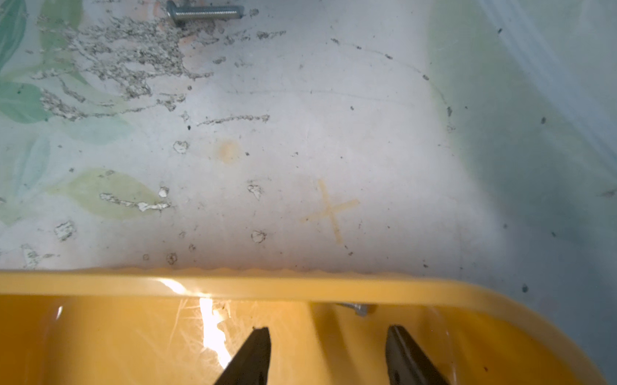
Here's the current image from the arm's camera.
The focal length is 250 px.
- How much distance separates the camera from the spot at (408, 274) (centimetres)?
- Close to 12.6 centimetres.
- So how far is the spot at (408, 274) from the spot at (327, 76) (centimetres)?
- It's about 11.0 centimetres.
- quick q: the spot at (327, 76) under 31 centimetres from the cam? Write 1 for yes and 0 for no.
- 1
